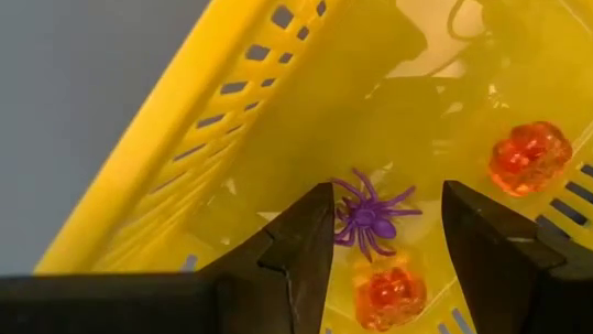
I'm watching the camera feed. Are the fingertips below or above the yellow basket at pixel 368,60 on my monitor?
Below
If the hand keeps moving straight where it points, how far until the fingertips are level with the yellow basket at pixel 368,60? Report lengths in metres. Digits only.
0.009
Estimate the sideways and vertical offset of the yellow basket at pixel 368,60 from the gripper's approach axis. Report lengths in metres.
left 0.005, up 0.042
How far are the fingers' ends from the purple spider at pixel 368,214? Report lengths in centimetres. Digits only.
0.7
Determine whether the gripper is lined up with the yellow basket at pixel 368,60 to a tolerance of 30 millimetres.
Nope
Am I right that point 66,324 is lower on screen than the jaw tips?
Yep
